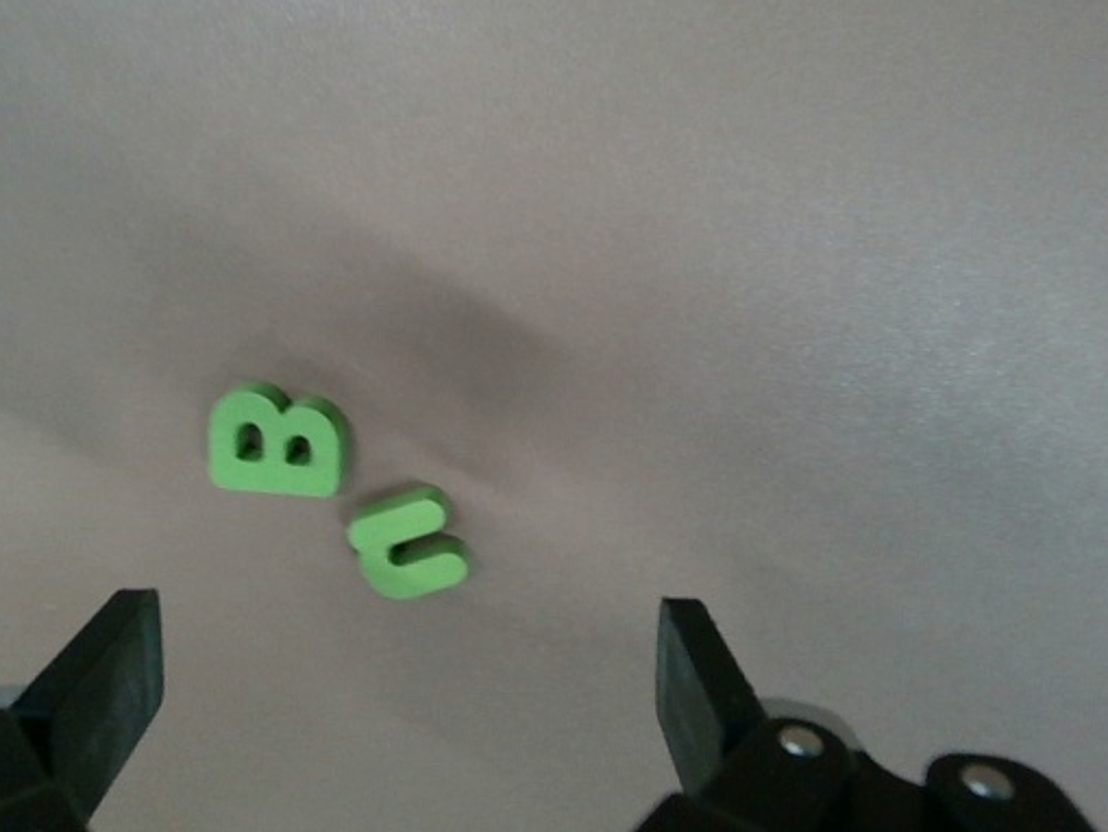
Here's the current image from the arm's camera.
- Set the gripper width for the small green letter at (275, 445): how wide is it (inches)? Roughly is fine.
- 1 inch
